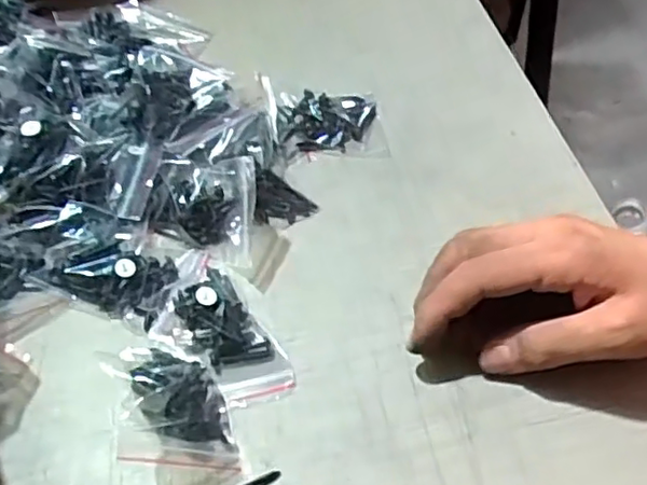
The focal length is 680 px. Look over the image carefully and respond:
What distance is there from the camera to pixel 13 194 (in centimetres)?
38.6

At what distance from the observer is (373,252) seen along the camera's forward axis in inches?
15.51

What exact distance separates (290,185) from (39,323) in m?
0.16

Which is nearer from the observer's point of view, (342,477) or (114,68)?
(342,477)

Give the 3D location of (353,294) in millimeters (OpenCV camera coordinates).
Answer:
(16, 29, 375)

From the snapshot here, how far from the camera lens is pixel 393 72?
51.3cm

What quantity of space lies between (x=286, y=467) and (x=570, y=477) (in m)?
0.13

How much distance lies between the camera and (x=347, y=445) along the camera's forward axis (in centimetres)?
32.3

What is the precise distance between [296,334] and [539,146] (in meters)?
0.21

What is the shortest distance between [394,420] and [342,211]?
0.14m

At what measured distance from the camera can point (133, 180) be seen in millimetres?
393

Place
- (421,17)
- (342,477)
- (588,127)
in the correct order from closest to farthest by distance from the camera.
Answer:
1. (342,477)
2. (421,17)
3. (588,127)

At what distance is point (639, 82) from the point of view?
6.308 feet

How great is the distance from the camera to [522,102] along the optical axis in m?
0.48

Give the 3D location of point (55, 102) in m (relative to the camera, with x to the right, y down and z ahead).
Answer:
(-0.165, -0.086, 0.418)

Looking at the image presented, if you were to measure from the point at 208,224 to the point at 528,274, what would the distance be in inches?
7.09

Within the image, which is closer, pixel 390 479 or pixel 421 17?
pixel 390 479

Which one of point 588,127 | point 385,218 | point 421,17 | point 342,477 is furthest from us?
point 588,127

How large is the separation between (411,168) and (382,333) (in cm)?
12.5

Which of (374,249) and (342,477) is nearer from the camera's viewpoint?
(342,477)

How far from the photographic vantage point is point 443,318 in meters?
0.32

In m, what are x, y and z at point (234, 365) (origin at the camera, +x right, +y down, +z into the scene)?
(-0.045, 0.063, 0.344)

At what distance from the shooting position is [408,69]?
1.707 ft
